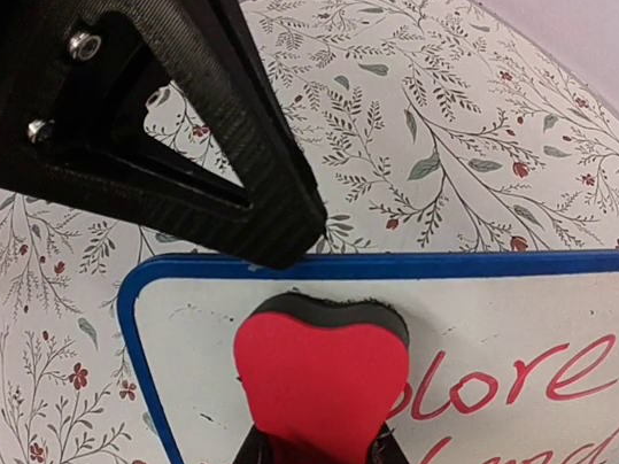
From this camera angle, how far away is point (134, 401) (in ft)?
0.783

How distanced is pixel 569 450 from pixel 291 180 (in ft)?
0.461

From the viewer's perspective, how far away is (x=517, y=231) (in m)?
0.279

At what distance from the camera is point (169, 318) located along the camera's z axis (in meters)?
0.104

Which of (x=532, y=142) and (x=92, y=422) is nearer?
(x=92, y=422)

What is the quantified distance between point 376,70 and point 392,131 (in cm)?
8.4

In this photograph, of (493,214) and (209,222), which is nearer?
(209,222)

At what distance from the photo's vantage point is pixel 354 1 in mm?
436

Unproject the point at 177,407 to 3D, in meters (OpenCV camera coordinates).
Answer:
(-0.044, 0.058, 0.115)

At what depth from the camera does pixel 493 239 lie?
0.910 ft

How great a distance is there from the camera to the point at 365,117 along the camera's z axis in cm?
33.9

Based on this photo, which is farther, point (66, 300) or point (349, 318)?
point (66, 300)

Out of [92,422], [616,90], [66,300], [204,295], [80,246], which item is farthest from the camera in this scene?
[616,90]

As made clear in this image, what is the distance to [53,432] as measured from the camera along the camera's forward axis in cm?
22.7

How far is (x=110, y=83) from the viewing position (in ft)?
0.241

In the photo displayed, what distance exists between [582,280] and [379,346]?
0.064 m

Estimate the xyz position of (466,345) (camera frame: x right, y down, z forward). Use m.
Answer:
(0.043, 0.031, 0.098)

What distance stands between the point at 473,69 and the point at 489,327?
0.357m

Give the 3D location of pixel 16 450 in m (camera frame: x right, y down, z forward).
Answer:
(-0.235, 0.174, 0.218)

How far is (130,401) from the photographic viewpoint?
239 millimetres

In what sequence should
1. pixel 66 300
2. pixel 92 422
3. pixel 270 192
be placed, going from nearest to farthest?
pixel 270 192 → pixel 92 422 → pixel 66 300

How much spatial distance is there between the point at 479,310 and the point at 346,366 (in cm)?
4.1
